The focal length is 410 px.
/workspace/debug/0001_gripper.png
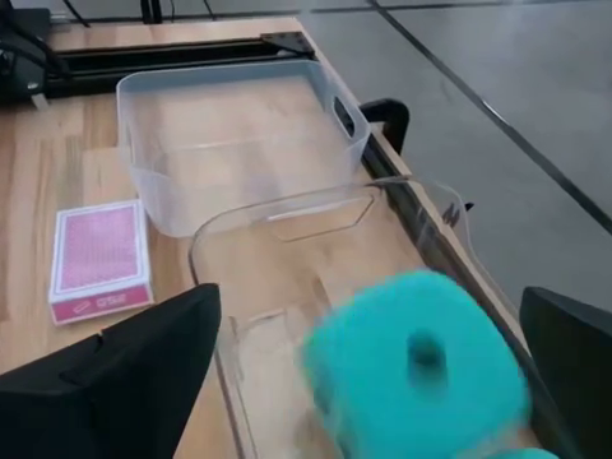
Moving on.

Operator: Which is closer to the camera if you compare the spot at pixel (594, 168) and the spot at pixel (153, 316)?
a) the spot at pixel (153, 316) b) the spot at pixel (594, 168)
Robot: a
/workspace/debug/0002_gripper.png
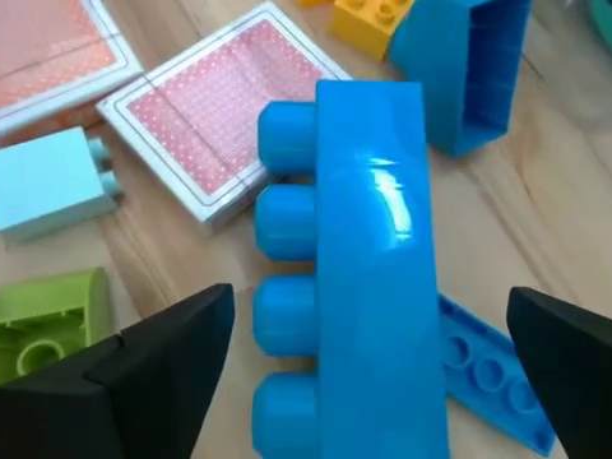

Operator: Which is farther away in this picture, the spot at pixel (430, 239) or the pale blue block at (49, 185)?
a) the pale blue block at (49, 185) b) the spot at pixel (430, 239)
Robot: a
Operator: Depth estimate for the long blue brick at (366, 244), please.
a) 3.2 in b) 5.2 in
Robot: b
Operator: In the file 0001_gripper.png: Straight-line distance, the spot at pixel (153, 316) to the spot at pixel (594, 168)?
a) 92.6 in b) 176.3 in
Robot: a
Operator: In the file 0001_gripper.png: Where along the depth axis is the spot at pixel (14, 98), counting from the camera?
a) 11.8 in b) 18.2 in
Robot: b
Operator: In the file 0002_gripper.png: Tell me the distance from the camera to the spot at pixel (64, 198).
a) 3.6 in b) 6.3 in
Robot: b
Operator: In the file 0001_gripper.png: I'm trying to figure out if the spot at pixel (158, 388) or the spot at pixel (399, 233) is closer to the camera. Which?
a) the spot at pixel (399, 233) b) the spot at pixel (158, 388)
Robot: b
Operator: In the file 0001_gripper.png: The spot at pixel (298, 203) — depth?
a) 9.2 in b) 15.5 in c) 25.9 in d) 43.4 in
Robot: b
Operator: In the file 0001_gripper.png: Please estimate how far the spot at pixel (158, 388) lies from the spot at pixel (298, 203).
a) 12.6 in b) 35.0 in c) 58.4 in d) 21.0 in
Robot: a
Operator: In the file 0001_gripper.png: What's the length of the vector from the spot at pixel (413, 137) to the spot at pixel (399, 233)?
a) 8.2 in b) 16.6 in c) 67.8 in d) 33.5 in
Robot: c
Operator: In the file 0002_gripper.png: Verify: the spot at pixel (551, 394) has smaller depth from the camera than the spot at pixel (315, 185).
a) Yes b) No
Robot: a
